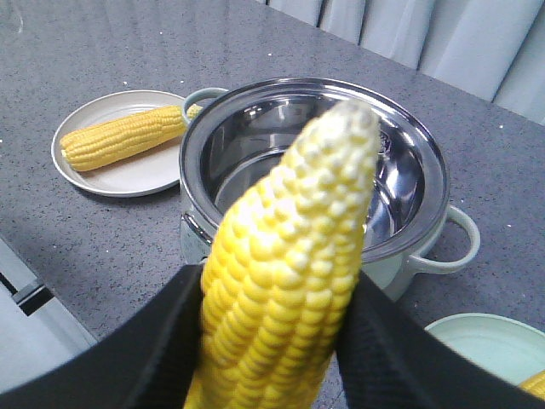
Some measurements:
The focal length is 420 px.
The camera is separated from the spot at pixel x=417, y=77 by 0.694m.
The depth of the spot at pixel x=452, y=84 is 0.683m.
The photo places the spot at pixel x=39, y=164 at a depth of 0.531m.
Of the spot at pixel x=542, y=344 and the spot at pixel x=338, y=56, the camera is farther from the spot at pixel x=338, y=56.
The camera sees the spot at pixel x=264, y=53 at a depth of 0.729m.
The camera depth at the spot at pixel x=516, y=313 is 0.422m.
